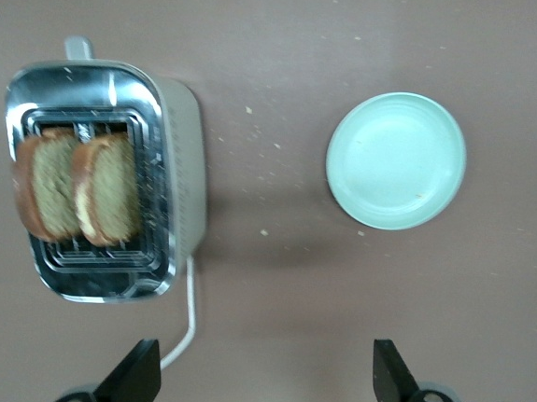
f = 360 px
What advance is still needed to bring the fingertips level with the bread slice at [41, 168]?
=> 16.7 cm
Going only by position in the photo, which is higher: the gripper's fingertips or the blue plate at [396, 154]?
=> the blue plate at [396, 154]
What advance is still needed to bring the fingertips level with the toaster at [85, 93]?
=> 18.7 cm
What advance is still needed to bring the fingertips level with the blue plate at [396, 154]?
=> 38.7 cm
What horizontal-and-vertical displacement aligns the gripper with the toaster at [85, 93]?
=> 18.3 cm left and 15.6 cm up
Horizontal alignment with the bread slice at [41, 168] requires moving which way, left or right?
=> left
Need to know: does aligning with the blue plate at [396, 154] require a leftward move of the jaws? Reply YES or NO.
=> NO
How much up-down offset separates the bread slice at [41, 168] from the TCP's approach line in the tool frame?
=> 8.6 cm up
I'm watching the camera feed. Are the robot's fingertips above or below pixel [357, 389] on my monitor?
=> above
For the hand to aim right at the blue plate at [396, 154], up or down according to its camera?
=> up
